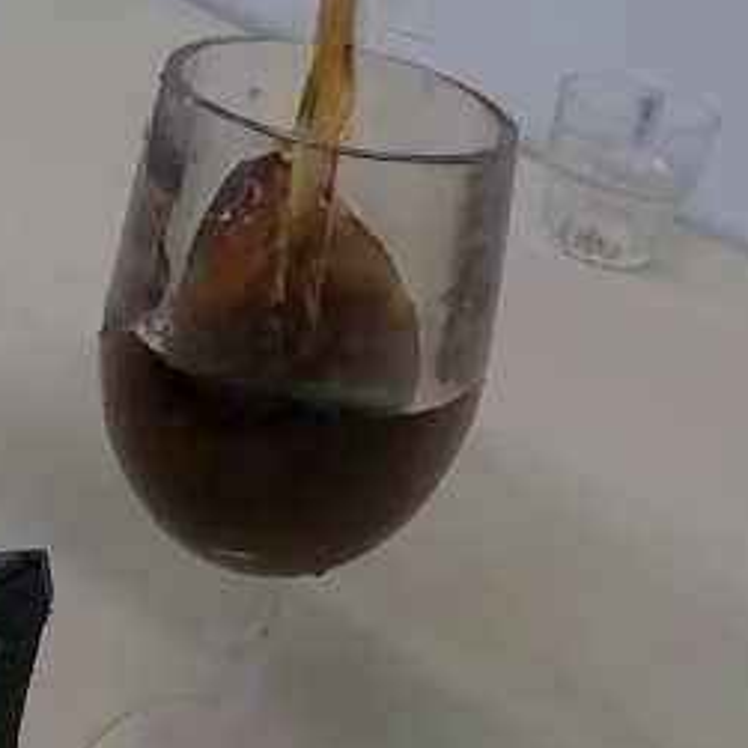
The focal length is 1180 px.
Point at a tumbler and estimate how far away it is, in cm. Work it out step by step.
Position in the image: (627, 171)
Edge pixels: (587, 263), (645, 88)
Apparent size = sqrt((645 - 587)^2 + (263 - 88)^2) = 184 px
Real size ≈ 9.8 cm
Distance from the camera = focal length * real size / apparent size = 1180 * 9.8 / 184 = 62.8 cm
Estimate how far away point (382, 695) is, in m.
0.330
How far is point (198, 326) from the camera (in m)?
0.187
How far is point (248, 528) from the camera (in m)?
0.200
